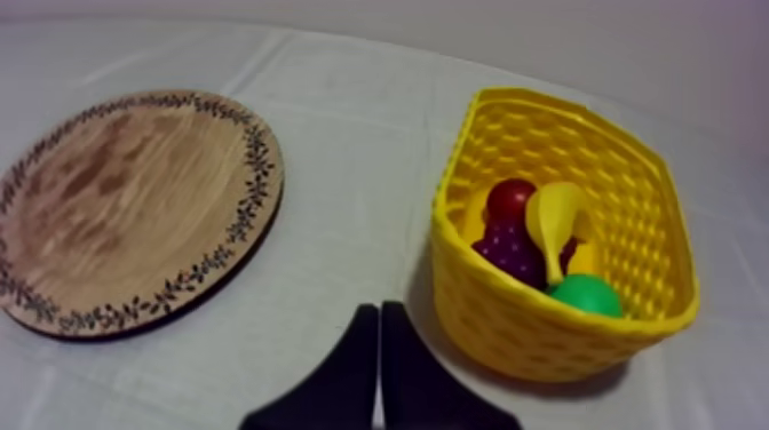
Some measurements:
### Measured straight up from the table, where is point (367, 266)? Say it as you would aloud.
zero inches

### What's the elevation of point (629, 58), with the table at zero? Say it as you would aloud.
three inches

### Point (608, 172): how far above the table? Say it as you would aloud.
two inches

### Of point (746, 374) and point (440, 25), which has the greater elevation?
point (440, 25)

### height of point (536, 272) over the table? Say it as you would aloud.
two inches

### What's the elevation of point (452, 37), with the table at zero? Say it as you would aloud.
one inch

